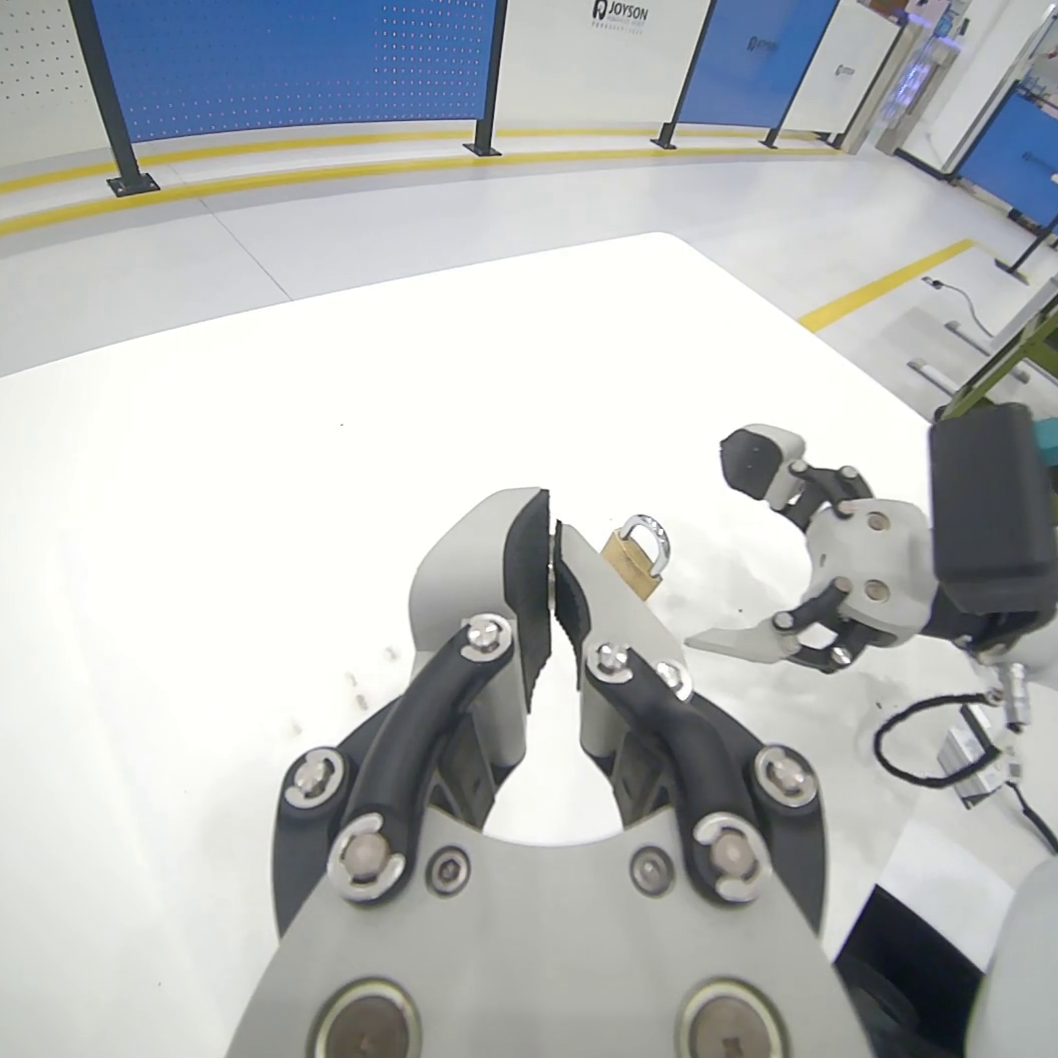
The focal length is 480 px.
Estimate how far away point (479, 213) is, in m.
1.812
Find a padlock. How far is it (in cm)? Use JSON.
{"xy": [638, 557], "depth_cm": 30.0}
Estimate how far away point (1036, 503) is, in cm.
14.3
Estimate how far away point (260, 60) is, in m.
1.413
